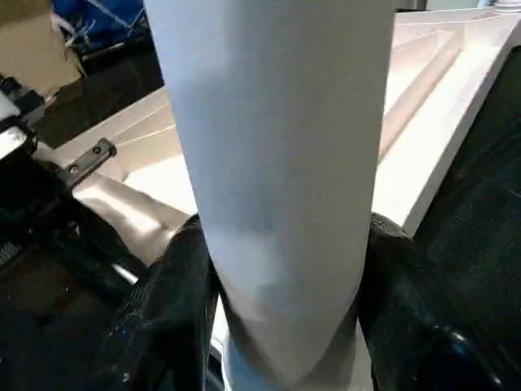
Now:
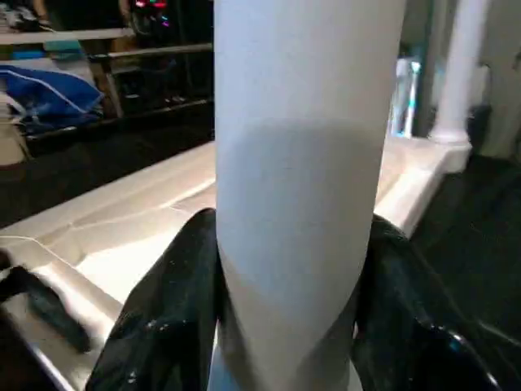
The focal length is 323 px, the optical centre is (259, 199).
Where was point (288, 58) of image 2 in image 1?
out of view
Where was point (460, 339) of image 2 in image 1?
on the gripper
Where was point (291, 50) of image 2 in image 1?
out of view
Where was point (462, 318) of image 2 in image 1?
on the gripper
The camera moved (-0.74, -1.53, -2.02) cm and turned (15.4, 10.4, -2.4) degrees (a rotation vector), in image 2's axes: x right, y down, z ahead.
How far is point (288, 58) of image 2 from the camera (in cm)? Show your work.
Match in image 1: out of view, so can't triangulate
Depth by eye ≈ 6.0 cm
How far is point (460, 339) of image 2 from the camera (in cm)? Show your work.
Match in image 1: it moves with the camera, so can't triangulate
Depth by eye ≈ 5.6 cm
